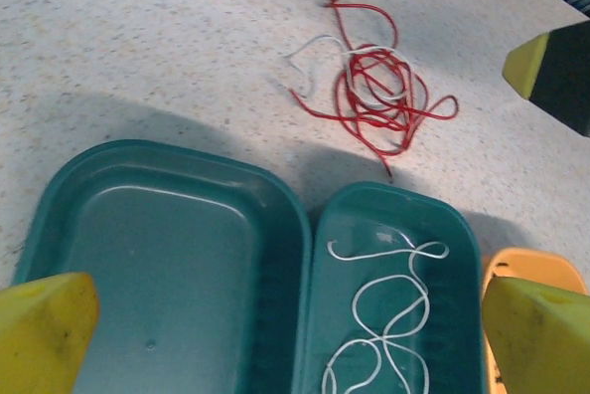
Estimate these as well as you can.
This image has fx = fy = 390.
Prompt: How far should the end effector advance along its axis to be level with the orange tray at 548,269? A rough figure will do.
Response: 234 mm

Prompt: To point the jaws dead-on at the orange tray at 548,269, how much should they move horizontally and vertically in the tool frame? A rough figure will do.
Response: Right: 267 mm and down: 210 mm

